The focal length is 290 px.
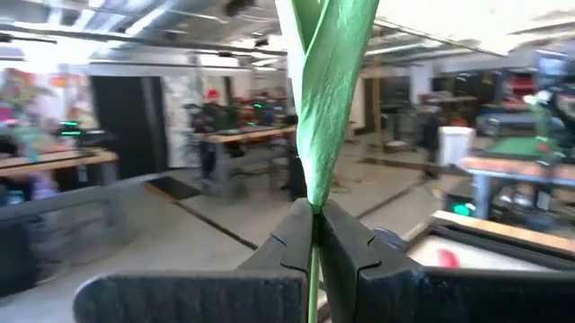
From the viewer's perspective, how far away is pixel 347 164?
505.4 centimetres

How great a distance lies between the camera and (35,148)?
2.574 m

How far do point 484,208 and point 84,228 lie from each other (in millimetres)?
3526

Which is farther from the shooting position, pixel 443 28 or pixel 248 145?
pixel 443 28

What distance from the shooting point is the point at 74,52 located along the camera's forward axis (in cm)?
411.6

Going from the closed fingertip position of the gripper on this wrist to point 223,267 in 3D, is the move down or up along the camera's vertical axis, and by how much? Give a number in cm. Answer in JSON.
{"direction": "down", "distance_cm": 77.5}

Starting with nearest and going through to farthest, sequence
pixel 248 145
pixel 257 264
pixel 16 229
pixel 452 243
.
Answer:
pixel 257 264
pixel 452 243
pixel 16 229
pixel 248 145

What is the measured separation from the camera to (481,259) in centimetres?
62.7

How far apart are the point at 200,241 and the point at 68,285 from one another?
3.233ft

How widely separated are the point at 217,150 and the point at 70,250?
170.0 centimetres

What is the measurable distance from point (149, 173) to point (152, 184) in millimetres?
283

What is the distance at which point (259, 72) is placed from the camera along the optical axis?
539.7 cm

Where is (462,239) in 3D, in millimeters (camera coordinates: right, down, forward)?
(419, 182, 700)

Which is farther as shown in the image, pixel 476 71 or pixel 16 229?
pixel 476 71

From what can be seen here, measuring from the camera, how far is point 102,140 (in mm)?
2739

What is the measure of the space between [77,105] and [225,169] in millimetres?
1977

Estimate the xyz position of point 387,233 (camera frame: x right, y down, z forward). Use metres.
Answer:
(0.232, 0.165, 0.687)

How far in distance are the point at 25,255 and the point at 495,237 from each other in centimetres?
280.7

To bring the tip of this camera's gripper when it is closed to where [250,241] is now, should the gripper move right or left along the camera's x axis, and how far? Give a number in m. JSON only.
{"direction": "left", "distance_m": 0.359}

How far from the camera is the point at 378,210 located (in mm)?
3117

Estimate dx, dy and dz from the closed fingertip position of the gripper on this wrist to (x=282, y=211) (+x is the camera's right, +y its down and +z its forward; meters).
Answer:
(-0.085, 0.508, 3.143)

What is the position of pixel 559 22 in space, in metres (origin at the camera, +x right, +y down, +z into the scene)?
(3.841, -2.011, 4.112)

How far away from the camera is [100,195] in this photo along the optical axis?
2.625 m

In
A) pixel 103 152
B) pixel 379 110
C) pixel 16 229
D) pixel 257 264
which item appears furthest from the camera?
pixel 379 110

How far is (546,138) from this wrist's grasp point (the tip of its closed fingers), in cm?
195.8

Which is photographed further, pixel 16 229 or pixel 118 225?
pixel 118 225

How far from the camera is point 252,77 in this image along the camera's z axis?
5.338 m
